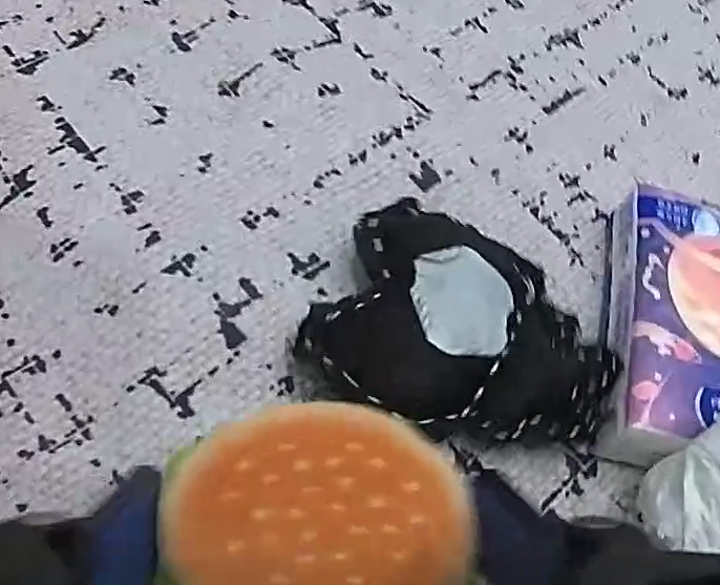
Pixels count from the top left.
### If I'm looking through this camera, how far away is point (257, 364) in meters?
0.173

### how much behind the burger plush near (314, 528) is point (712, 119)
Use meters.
0.130

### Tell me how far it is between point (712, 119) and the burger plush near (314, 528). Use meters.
0.203

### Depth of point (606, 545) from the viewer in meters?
0.094

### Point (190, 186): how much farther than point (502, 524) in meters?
0.078

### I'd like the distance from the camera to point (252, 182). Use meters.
0.196

